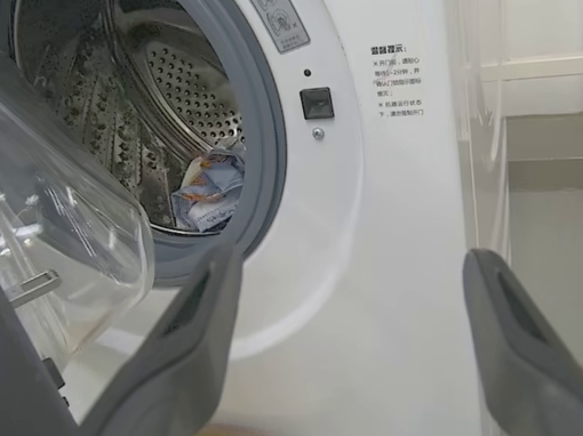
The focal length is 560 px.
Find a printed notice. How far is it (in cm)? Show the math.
Location: (399, 71)
Endpoints: (393, 43), (406, 118)
Apparent span = √((406 − 393)² + (118 − 43)²) = 76 px
Actual span ≈ 4.7 cm
Distance from the camera = focal length × actual span ÷ apparent span = 560 × 4.7 ÷ 76 = 34.6 cm
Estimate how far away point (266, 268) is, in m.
0.465
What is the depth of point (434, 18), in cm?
32.1
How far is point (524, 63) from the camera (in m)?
1.066
